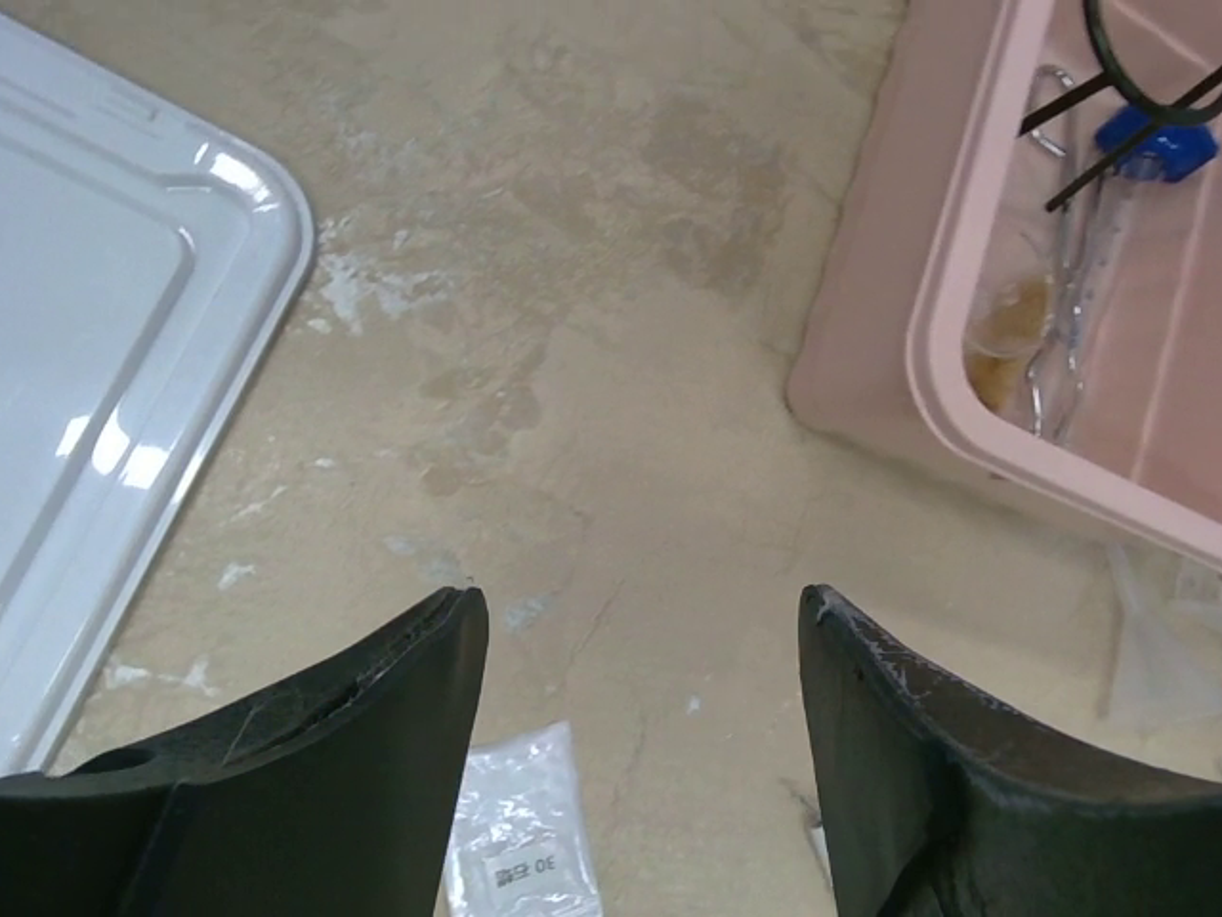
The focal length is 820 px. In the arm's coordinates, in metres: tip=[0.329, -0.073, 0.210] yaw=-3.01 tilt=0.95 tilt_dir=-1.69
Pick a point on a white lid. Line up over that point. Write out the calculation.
White lid: pixel (71, 354)
Spot straight below the gripper: (498, 561)
Gap right in the image ≈ -0.146 m
Gap up in the image ≈ 0.071 m
Image right, in the arm's axes = (cos(yaw), sin(yaw)) = (cos(-3.01), sin(-3.01)) = (-0.991, -0.131)
Image up, in the arm's axes = (-sin(yaw), cos(yaw)) = (0.131, -0.991)
Move = gap right × image right + gap up × image up = -0.146 × (-0.991, -0.131) + 0.071 × (0.131, -0.991) = (0.154, -0.051) m
New position = tip + move = (0.329, -0.073) + (0.154, -0.051) = (0.483, -0.124) m
Length of the move = √(0.154² + (-0.051)²) = 0.162 m
Lined up before the move (within 0.02 m)? 0.162 ≥ 0.02, so no
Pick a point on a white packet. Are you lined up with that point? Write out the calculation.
White packet: pixel (520, 874)
Spot straight below the gripper: (498, 561)
Gap right in the image ≈ 0.011 m
Gap up in the image ≈ -0.125 m
Image right, in the arm's axes = (cos(yaw), sin(yaw)) = (cos(-3.01), sin(-3.01)) = (-0.991, -0.131)
Image up, in the arm's axes = (-sin(yaw), cos(yaw)) = (0.131, -0.991)
Move = gap right × image right + gap up × image up = 0.011 × (-0.991, -0.131) + (-0.125) × (0.131, -0.991) = (-0.027, 0.122) m
New position = tip + move = (0.329, -0.073) + (-0.027, 0.122) = (0.302, 0.049) m
Length of the move = √((-0.027)² + 0.122²) = 0.125 m
Lined up (within 0.02 m)? 0.125 ≥ 0.02, so no
